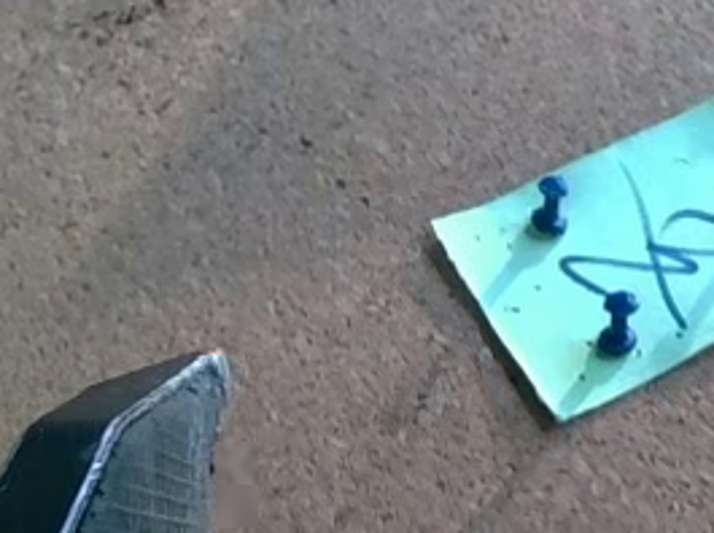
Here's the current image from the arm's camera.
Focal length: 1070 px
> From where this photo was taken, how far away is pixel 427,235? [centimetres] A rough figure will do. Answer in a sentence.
The camera is 23 cm from pixel 427,235.
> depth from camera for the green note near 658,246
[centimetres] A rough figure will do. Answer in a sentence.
The depth is 22 cm.
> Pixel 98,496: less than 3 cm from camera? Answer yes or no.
No.
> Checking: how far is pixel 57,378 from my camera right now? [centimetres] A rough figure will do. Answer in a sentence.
The depth is 21 cm.
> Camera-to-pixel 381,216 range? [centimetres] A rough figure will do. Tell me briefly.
23 cm from the camera.
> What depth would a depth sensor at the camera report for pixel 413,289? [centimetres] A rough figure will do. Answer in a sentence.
That's 22 cm.
